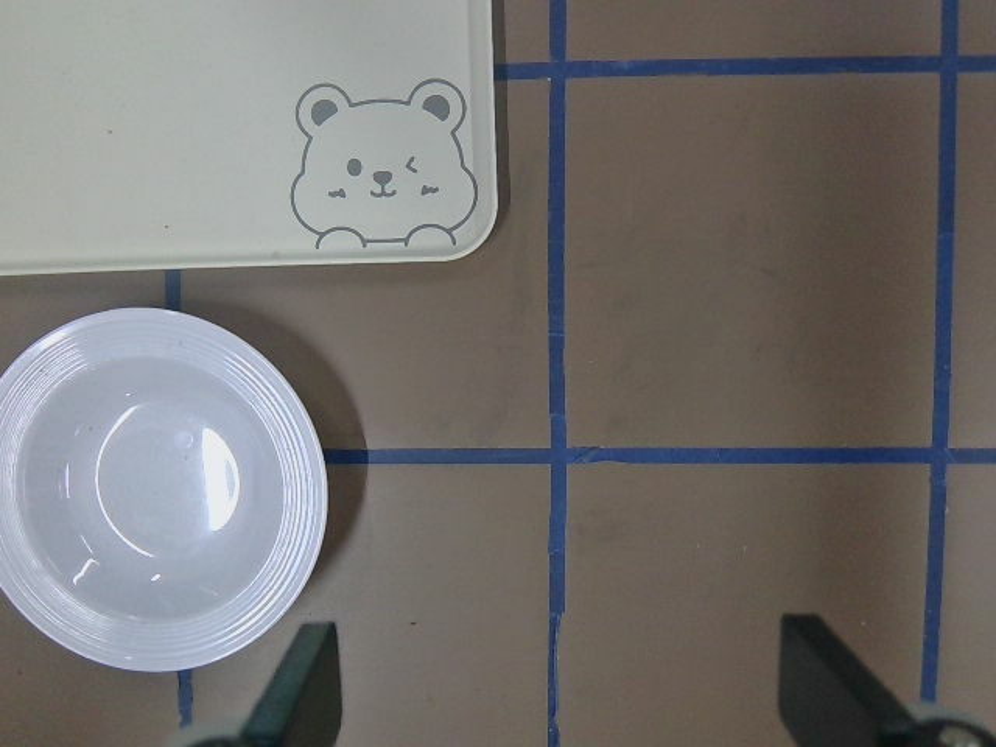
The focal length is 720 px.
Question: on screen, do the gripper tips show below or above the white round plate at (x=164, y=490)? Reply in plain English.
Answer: In the shot, the gripper tips are below the white round plate at (x=164, y=490).

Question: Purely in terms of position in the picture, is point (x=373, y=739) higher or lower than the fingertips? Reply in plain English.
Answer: In the picture, point (x=373, y=739) appears lower than the fingertips.

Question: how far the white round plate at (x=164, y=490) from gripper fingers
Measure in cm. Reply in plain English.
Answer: Roughly 38cm.

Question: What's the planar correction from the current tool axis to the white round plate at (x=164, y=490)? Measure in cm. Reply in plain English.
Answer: Go 23cm to the left and 4cm down.

